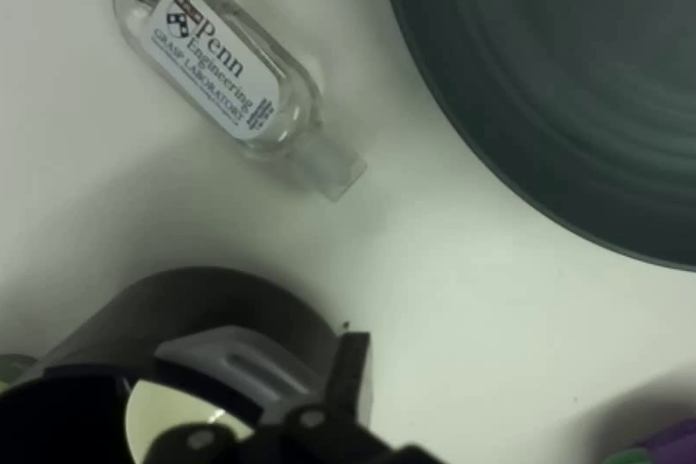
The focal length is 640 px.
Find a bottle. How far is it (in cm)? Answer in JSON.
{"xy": [208, 47], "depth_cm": 20.5}
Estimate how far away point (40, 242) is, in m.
0.248
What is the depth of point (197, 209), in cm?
24.4
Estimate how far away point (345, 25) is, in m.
0.220
